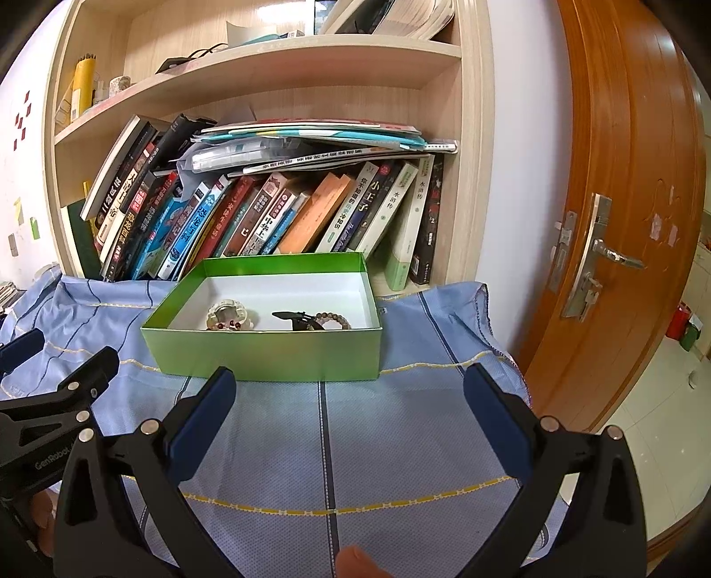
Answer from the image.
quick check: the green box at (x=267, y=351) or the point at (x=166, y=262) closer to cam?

the green box at (x=267, y=351)

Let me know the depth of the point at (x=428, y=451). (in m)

~0.211 m

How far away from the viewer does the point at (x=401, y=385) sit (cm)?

~28.8 cm

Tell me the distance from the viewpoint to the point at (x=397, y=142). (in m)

~0.290 m

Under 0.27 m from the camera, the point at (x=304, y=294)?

no

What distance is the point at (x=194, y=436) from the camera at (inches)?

~2.7 in

